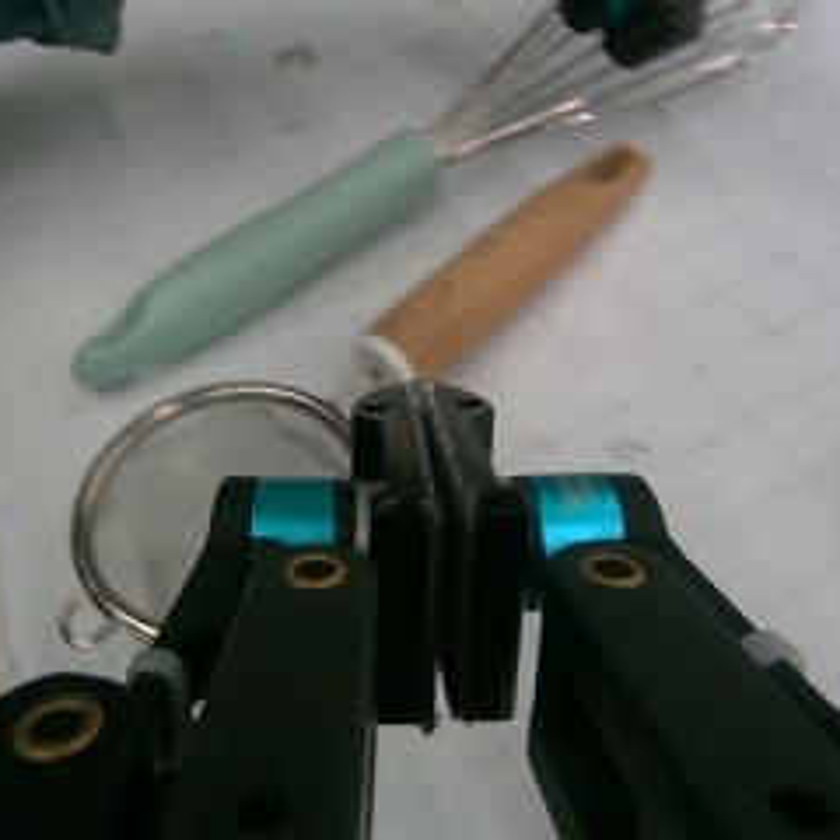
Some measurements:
Approaching the mint-green handle at [246, 271] to sweep it apart from the wooden handle at [456, 306]: come at it from the left or right, in camera terms? Return JSON.
Answer: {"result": "right"}
Scanning the photo from right to left, which object comes up first: the mint-green handle at [246, 271] or the wooden handle at [456, 306]? Return JSON.
Answer: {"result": "the wooden handle"}
